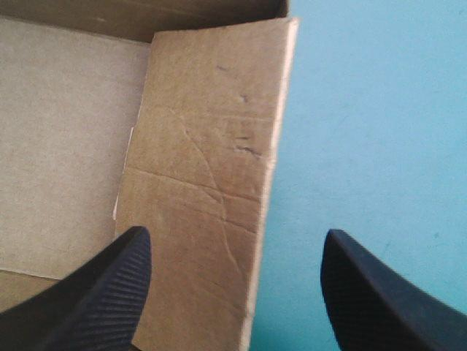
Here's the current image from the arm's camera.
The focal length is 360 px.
With respect to the gripper tips, the lateral displacement of the brown cardboard box at (198, 164) is two centimetres left.
